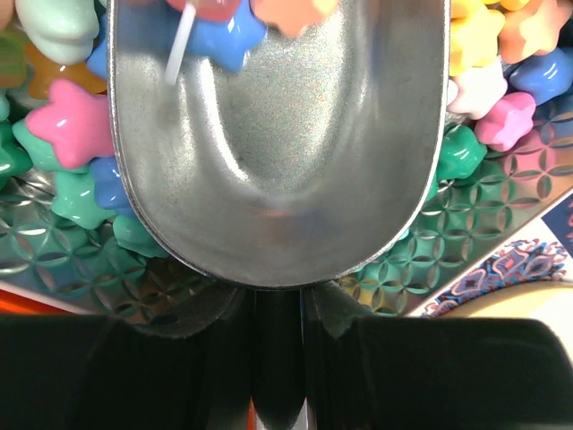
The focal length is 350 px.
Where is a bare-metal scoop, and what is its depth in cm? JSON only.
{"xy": [277, 174], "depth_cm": 12.7}
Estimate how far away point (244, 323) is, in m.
0.073
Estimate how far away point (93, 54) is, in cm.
10.1
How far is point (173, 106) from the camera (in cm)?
10.9
